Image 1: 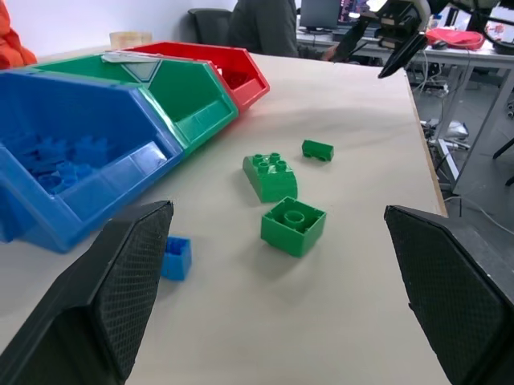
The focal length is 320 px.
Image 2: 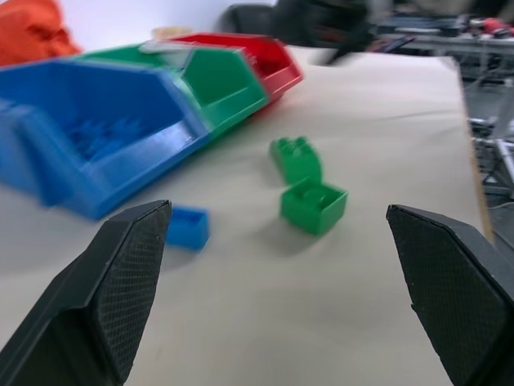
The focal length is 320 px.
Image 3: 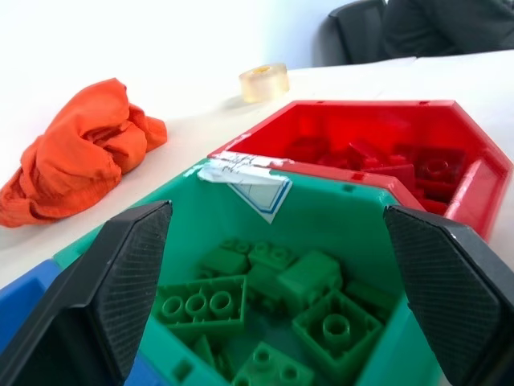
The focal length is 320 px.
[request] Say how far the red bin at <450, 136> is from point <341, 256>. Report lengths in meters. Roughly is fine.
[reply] 0.13
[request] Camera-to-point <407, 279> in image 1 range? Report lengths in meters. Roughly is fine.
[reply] 0.09
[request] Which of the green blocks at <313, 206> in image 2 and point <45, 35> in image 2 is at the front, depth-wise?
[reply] green blocks at <313, 206> in image 2
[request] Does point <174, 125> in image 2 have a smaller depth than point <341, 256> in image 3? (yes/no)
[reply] No
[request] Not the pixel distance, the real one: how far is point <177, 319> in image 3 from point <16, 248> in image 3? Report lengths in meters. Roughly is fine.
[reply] 0.32
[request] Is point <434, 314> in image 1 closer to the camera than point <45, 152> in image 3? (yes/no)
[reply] Yes
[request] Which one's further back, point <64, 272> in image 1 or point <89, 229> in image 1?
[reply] point <89, 229> in image 1
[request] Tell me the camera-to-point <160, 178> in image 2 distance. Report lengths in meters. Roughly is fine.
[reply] 0.27
